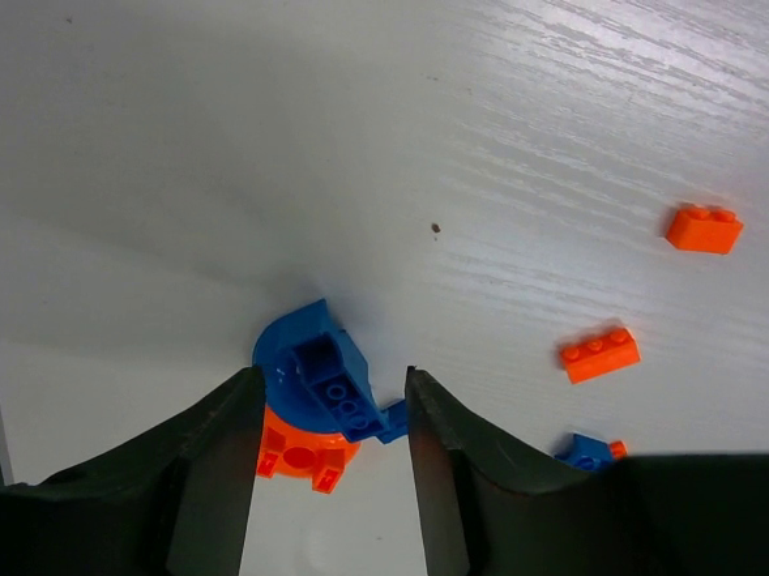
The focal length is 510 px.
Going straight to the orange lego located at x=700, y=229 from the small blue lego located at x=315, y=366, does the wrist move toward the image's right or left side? Right
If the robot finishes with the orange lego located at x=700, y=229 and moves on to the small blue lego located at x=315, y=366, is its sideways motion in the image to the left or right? Left
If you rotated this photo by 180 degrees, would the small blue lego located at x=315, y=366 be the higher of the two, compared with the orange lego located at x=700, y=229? Yes
